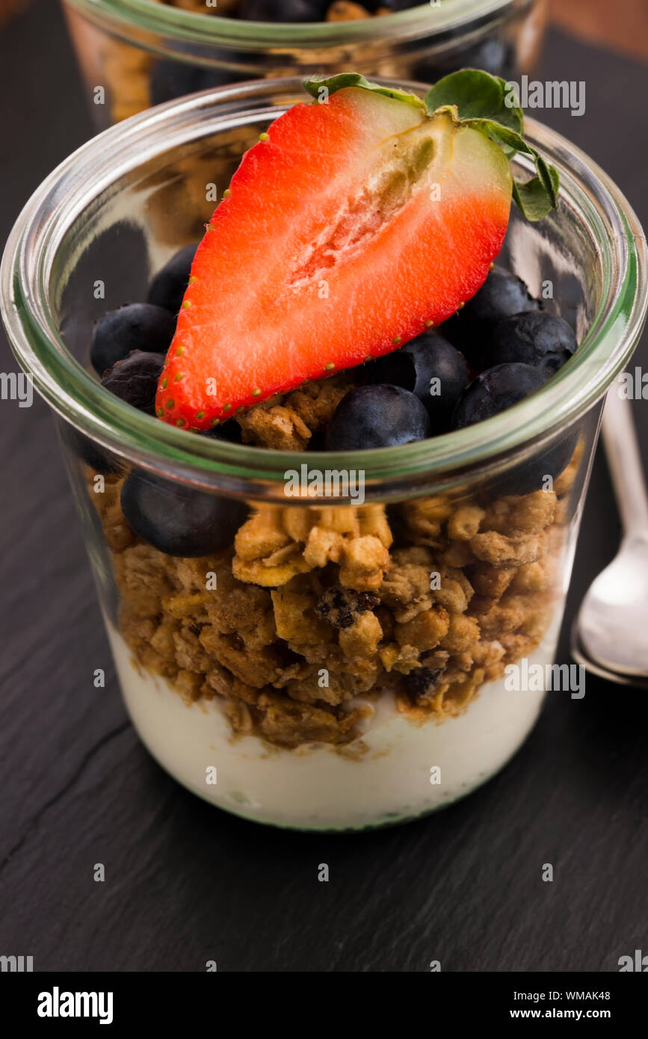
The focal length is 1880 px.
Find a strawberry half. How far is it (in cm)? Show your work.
Pixel: (333, 248)
Edge pixels: (156, 407), (489, 77)
Span in the image = sqrt((489 - 156)^2 + (407 - 77)^2) = 469 px
Actual span ≈ 6.3 cm
Distance from the camera = focal length * actual span / span in the image = 1880 * 6.3 / 469 = 25.3 cm
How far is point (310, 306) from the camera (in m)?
0.249
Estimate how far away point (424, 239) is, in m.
0.253
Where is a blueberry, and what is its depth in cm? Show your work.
Pixel: (179, 516)
Edge pixels: (122, 497), (235, 533)
Span in the image = sqrt((235 - 122)^2 + (533 - 497)^2) = 119 px
Actual span ≈ 1.5 cm
Distance from the camera = focal length * actual span / span in the image = 1880 * 1.5 / 119 = 23.7 cm
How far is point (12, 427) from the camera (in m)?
0.347
